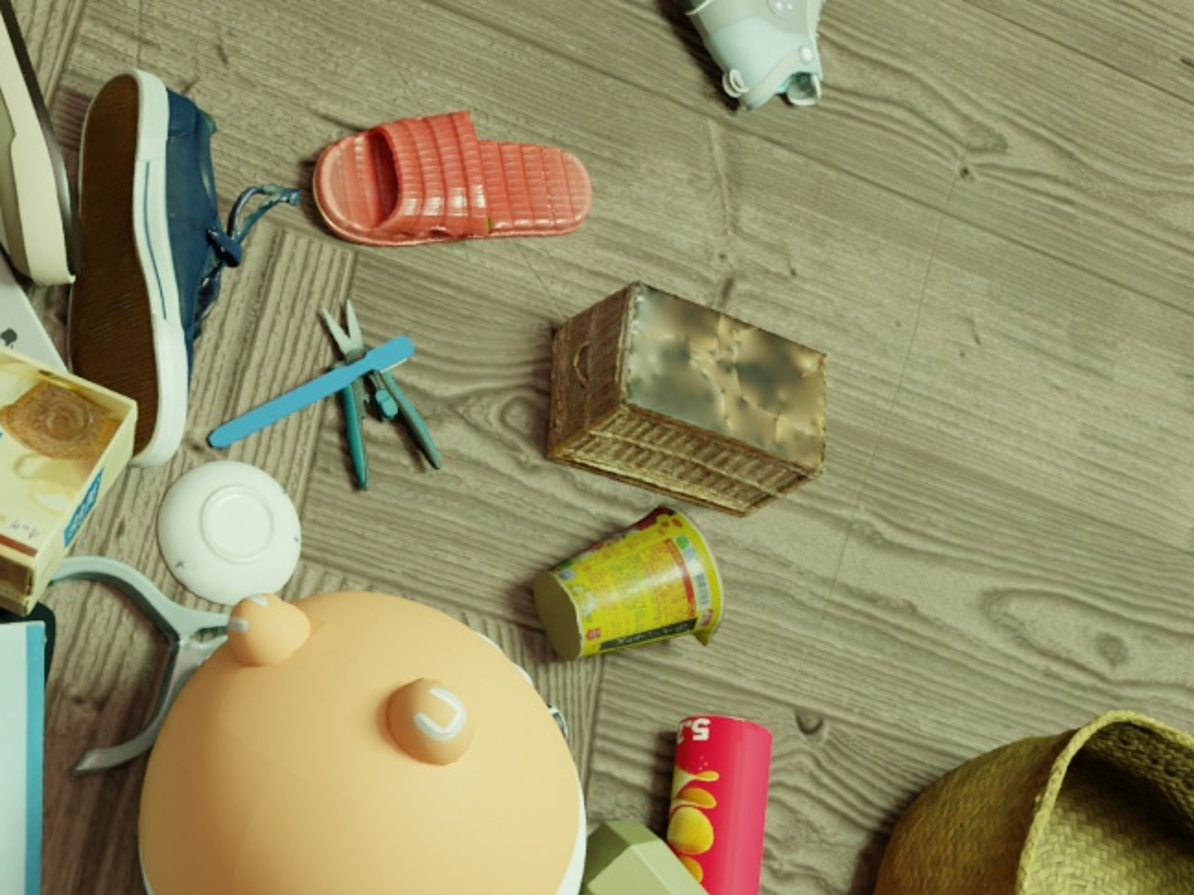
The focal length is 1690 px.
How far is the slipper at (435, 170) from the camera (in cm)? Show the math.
Edge pixels: (311, 188), (587, 170)
True size across the view: about 21.6 cm
Size in pixels = sqrt((587 - 311)^2 + (188 - 170)^2) = 277 px
Depth = focal length * true size / size in pixels = 1690 * 21.6 / 277 = 131.8 cm
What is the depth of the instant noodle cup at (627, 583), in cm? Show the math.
Edge pixels: (532, 589), (722, 589)
True size across the view: about 13.8 cm
Size in pixels = 722 - 532 = 190 px
Depth = focal length * true size / size in pixels = 1690 * 13.8 / 190 = 122.7 cm
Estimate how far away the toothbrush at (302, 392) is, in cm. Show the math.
Edge pixels: (206, 443), (412, 342)
True size across the view: about 16.5 cm
Size in pixels = sqrt((412 - 206)^2 + (443 - 342)^2) = 229 px
Depth = focal length * true size / size in pixels = 1690 * 16.5 / 229 = 121.8 cm
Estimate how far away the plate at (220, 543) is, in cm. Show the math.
Edge pixels: (227, 460), (227, 608)
True size across the view: about 10.2 cm
Size in pixels = 608 - 460 = 148 px
Depth = focal length * true size / size in pixels = 1690 * 10.2 / 148 = 116.5 cm
